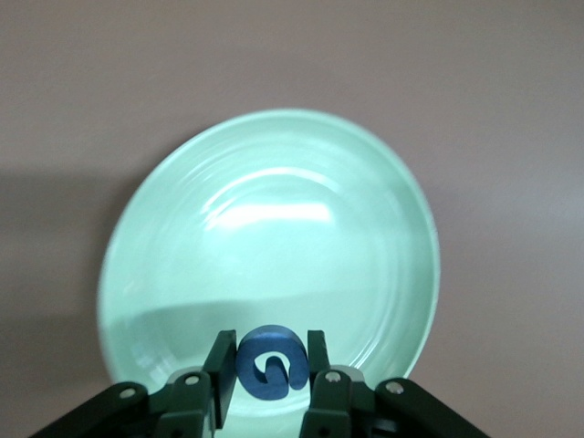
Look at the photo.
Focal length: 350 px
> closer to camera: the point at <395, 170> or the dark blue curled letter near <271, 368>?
dark blue curled letter near <271, 368>
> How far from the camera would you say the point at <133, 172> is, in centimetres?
18.5
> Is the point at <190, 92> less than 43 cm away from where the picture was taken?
yes
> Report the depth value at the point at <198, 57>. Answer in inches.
7.6
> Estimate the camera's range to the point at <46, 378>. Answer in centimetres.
17.6
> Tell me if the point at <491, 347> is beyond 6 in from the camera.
yes
